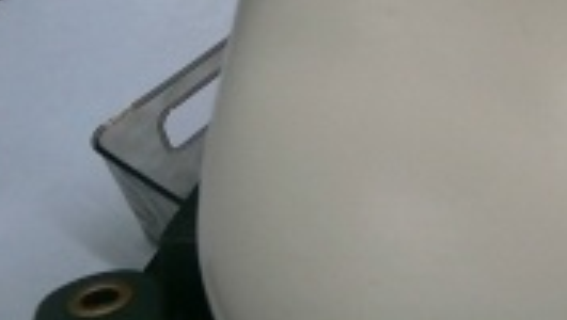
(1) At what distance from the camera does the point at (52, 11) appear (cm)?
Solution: Its depth is about 55.0 centimeters.
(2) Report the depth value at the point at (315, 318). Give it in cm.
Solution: Approximately 6.3 centimeters.
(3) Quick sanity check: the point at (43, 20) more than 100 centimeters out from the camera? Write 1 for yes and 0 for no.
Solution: 0
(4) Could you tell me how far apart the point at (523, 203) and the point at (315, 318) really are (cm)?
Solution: Approximately 2.1 centimeters.
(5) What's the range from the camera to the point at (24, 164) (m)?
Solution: I'd estimate 0.449 meters.
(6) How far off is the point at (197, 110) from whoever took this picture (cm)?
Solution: The point at (197, 110) sits about 44.1 centimeters away.
